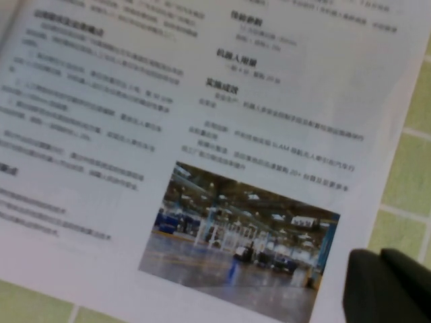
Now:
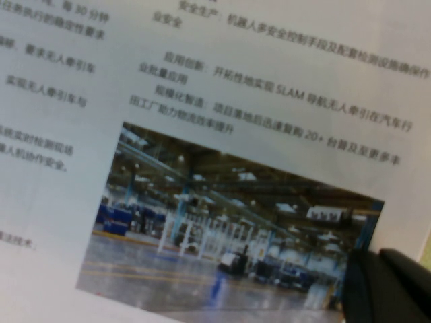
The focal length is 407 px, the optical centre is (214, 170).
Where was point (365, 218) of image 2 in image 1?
[328, 225]
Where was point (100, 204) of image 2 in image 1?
[158, 212]
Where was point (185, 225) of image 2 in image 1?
[213, 227]
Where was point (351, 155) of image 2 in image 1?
[318, 185]
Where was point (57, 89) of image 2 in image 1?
[137, 141]
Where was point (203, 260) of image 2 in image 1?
[224, 251]
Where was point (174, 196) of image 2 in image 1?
[206, 208]
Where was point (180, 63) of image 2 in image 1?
[214, 128]
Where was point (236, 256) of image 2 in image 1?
[245, 249]
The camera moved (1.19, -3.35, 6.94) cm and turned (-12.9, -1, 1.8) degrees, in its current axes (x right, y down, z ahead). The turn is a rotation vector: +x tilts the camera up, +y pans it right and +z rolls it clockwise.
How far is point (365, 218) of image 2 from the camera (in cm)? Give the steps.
In image 1: (328, 225)
Lens distortion: small
With the camera's turn undone = (328, 225) rotated by (12.9, 1, -1.8) degrees = (335, 129)
Disparity in y = 129 − 218 = -89 px
Pixels from centre = 129 − 170 = -41 px
Depth = (focal length × move down − pixels from centre × move ahead) / disparity = (407 × (-3.35) − (-41) × 6.94) / (-89) = (-1363.45 − (-284.54)) / (-89) = -1078.91 / (-89) = 12.1 cm
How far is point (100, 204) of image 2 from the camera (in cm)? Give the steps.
In image 1: (158, 212)
Lens distortion: small
With the camera's turn undone = (158, 212) rotated by (12.9, 1, -1.8) degrees = (165, 122)
Disparity in y = 122 − 204 = -82 px
Pixels from centre = 122 − 170 = -48 px
Depth = (focal length × move down − pixels from centre × move ahead) / disparity = (407 × (-3.35) − (-48) × 6.94) / (-82) = (-1363.45 − (-333.12)) / (-82) = -1030.33 / (-82) = 12.6 cm
